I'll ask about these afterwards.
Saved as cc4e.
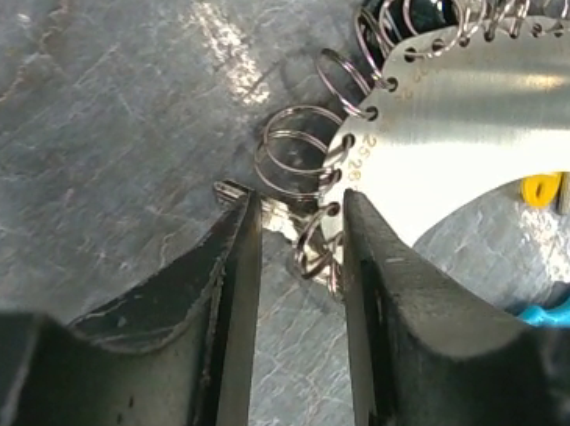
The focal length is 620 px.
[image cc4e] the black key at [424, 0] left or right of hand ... right
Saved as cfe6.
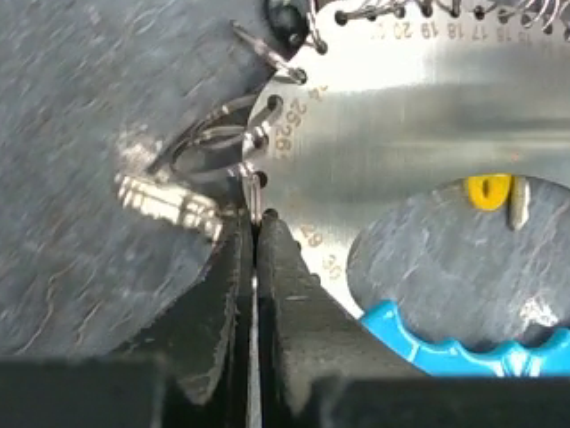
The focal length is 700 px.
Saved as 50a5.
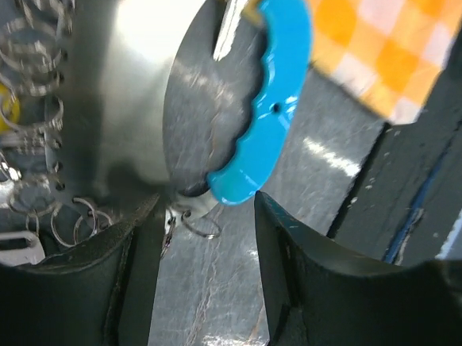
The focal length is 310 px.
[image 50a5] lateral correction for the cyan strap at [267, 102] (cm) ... right 3
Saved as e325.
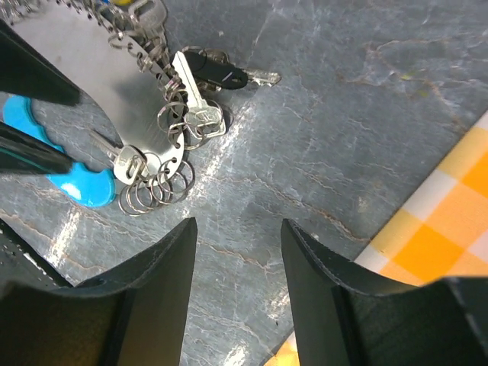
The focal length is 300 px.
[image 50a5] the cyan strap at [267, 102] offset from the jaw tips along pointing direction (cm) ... 5
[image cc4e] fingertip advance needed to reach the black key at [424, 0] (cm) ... 6
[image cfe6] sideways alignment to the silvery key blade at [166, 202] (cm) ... left 2
